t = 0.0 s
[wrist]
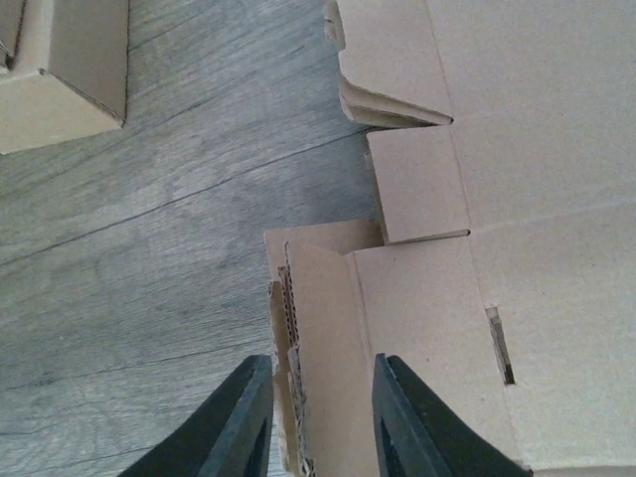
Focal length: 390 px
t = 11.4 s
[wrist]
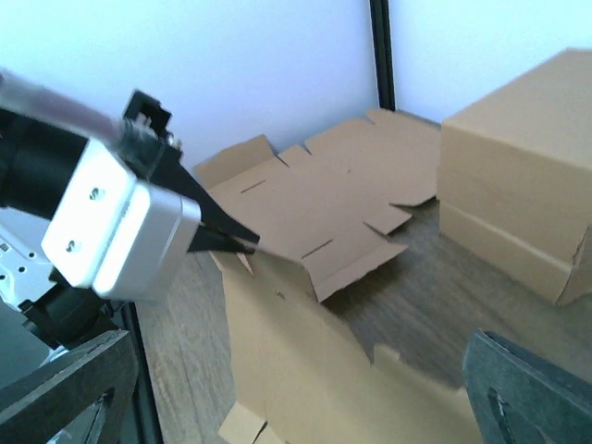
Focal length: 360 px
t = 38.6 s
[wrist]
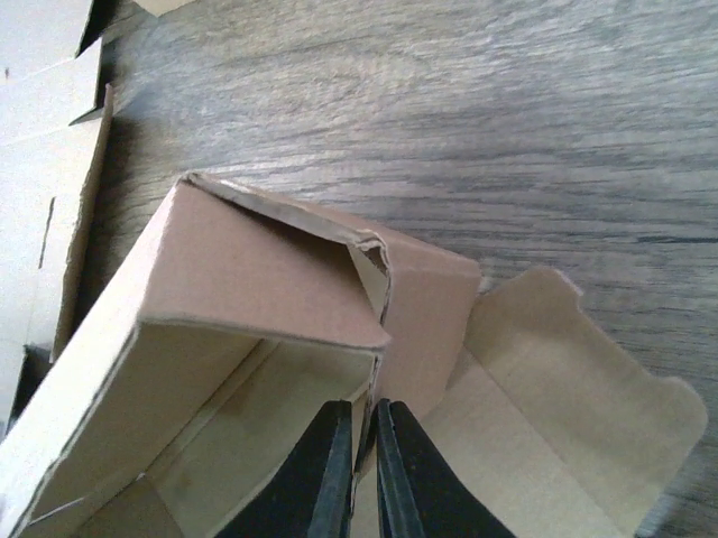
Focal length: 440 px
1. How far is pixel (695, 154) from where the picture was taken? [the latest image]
13.7 cm
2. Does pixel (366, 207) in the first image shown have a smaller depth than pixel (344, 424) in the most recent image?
no
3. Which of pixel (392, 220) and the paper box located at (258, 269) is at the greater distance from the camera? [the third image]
pixel (392, 220)
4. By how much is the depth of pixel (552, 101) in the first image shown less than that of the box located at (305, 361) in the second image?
13.3 cm
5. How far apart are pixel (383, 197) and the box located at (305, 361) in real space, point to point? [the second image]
41.0 cm
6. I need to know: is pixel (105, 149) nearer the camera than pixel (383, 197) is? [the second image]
yes
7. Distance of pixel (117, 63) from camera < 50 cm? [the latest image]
yes
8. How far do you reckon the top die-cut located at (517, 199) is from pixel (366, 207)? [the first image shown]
6.4 cm
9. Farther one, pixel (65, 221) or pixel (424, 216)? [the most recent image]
pixel (65, 221)
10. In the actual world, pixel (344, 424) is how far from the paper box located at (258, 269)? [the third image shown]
3.4 cm
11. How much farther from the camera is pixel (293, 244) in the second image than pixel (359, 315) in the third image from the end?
45.5 cm
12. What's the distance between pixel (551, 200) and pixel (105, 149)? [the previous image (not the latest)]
40.0 cm
